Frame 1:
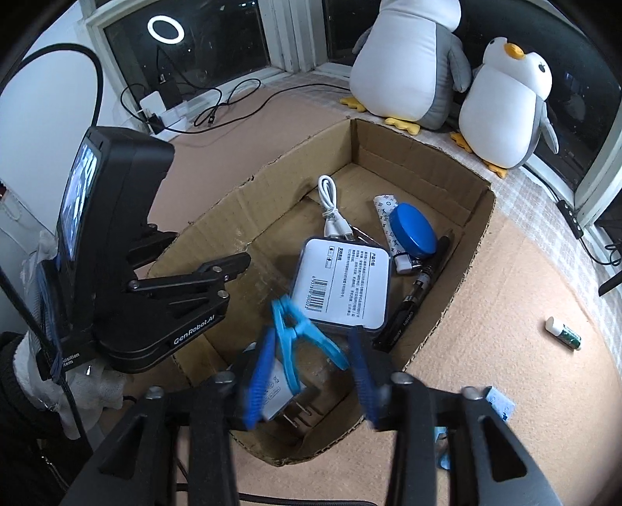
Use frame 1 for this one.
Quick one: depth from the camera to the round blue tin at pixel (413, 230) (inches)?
6.9 inches
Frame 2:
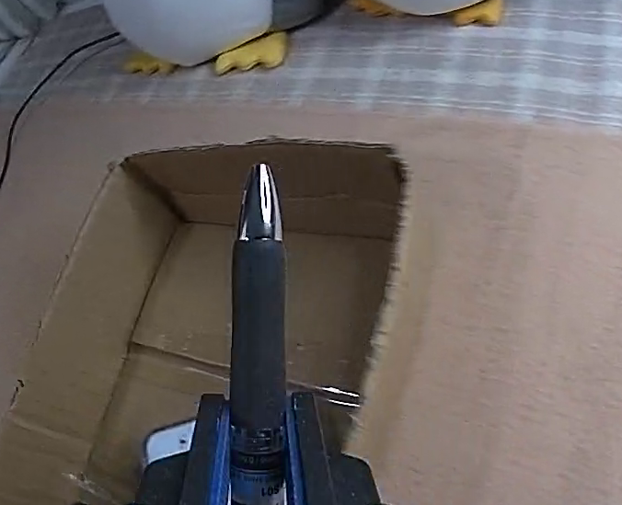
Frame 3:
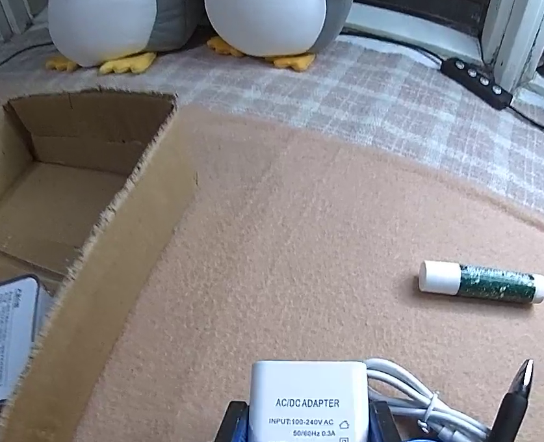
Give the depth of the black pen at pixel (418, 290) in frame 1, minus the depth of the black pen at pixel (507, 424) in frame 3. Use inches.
2.2 inches
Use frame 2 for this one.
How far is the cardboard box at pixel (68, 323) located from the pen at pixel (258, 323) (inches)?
8.0 inches
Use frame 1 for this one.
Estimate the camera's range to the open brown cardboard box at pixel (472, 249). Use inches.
5.5 inches
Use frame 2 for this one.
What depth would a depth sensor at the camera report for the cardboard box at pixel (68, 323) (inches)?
10.7 inches
